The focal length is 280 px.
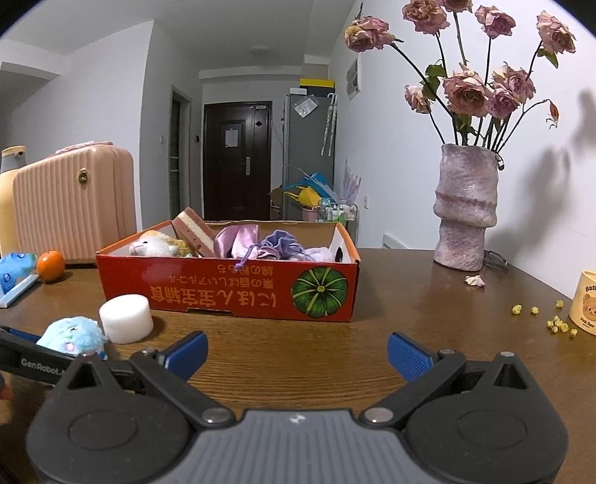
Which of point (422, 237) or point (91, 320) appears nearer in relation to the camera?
point (91, 320)

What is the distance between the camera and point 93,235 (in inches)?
16.28

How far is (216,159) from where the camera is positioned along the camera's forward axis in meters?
4.394

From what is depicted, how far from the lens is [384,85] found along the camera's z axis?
1.308 meters

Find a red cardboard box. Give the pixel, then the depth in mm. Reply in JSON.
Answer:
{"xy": [231, 286], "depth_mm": 292}

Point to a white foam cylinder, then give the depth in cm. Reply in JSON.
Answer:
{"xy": [126, 318], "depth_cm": 23.5}

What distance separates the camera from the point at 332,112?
2656mm

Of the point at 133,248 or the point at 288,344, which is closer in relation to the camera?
the point at 288,344

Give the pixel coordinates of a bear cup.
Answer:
(586, 302)

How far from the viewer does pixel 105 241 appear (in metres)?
0.431

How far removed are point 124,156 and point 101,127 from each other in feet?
8.638

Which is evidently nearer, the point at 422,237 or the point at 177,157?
the point at 422,237

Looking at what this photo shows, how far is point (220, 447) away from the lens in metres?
0.044

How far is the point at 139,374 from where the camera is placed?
0.072 metres

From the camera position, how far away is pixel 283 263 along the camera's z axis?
0.914 feet

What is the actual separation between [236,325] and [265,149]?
466.3 cm

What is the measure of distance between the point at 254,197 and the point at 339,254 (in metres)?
4.536

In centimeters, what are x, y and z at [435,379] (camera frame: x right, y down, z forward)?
(4.0, 3.3, 7.0)

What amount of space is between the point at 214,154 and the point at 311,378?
191.34 inches

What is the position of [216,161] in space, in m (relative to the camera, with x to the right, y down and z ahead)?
(-1.435, -1.856, 4.411)
